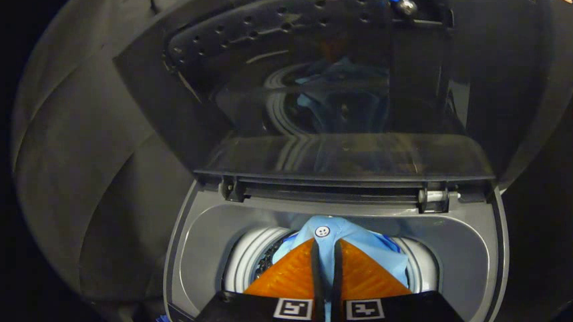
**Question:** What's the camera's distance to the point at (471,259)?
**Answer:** Approximately 12.5 centimeters

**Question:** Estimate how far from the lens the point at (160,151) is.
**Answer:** Approximately 54.4 centimeters

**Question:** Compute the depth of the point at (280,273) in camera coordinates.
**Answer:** Approximately 10.0 centimeters

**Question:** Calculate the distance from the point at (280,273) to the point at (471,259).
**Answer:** Approximately 17.3 centimeters

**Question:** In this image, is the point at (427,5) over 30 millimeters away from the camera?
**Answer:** Yes

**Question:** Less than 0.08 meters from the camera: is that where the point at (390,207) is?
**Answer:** No

